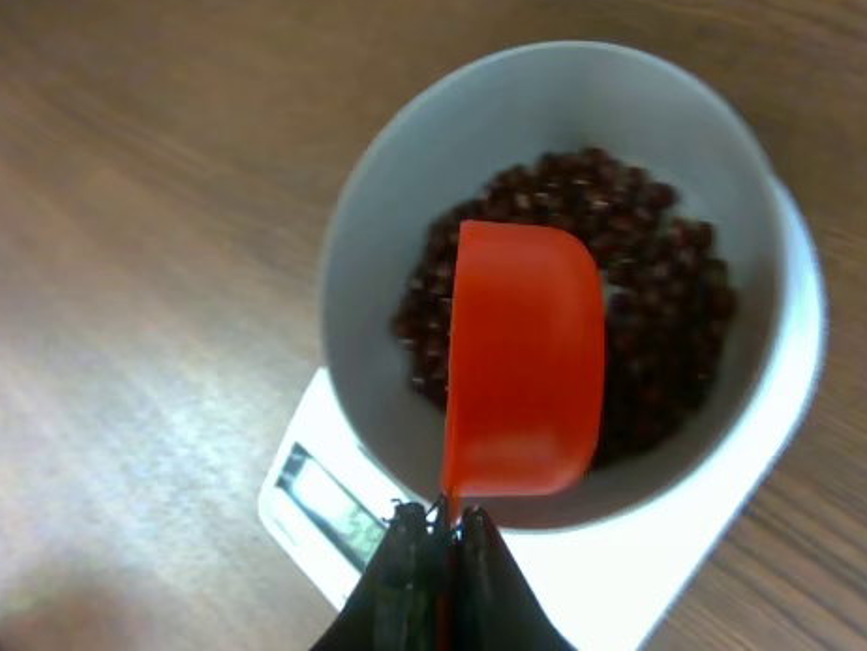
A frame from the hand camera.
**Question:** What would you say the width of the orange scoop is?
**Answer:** 1.1in.

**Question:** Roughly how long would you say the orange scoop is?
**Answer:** 2.0in.

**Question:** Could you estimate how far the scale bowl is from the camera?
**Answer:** 6.5in.

